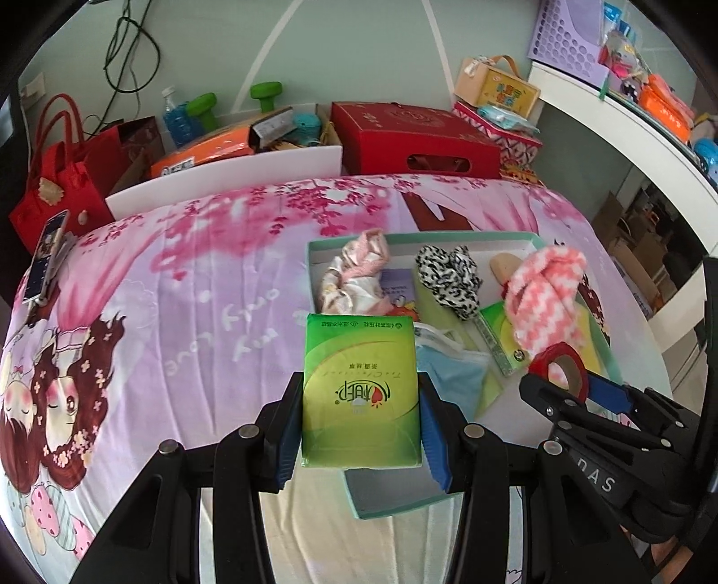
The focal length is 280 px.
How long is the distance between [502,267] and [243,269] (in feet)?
0.915

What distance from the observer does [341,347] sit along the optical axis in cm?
10.8

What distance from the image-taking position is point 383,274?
0.817 ft

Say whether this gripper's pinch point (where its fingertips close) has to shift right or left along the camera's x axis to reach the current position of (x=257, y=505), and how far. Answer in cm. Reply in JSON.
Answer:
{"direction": "left", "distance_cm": 2.4}

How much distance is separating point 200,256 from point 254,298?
9.4cm

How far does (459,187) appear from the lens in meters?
0.387

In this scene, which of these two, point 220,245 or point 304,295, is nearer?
point 304,295

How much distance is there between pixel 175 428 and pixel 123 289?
0.600 ft

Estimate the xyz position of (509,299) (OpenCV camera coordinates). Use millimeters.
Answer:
(126, -8, 206)

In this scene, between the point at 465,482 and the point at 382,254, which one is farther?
the point at 382,254

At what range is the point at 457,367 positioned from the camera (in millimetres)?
182

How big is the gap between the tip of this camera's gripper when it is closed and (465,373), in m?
0.093

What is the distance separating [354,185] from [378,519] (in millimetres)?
382

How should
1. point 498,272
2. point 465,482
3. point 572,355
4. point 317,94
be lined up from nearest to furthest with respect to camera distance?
point 465,482, point 572,355, point 498,272, point 317,94

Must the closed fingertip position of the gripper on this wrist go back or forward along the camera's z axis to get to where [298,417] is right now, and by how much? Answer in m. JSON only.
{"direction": "back", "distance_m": 0.038}

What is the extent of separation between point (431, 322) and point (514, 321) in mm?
74

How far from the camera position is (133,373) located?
18.3 centimetres

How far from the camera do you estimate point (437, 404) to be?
0.091 meters

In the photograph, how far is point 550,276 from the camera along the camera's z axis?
20.7 cm

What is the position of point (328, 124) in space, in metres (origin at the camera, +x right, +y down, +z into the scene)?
(-0.056, -0.352, 0.437)

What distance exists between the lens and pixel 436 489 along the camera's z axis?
0.162m

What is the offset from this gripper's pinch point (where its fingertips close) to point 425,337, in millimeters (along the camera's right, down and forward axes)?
(46, -16, 51)

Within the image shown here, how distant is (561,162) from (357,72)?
950mm

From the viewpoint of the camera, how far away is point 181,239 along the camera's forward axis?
0.913ft

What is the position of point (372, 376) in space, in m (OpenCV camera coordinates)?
(0.006, 0.025, 0.103)

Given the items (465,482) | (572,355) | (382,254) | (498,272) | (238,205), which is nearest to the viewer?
(465,482)

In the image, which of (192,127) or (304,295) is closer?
(304,295)
